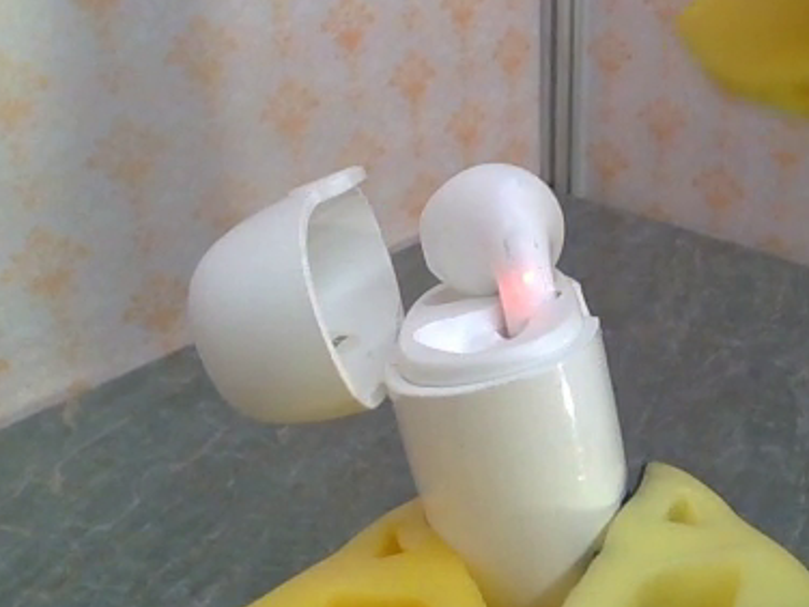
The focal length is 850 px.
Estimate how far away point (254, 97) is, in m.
0.689
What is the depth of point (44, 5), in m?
0.550
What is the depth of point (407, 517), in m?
0.081
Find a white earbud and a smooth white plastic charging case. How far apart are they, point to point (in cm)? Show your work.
White earbud: pixel (493, 220), depth ≈ 8.9 cm
Smooth white plastic charging case: pixel (508, 420), depth ≈ 7.1 cm
Gap across the image ≈ 1.7 cm
Depth gap = 8.9 − 7.1 = 1.8 cm
Distance = √(gap across the image² + depth gap²) = √(1.7² + 1.8²) = 2.5 cm
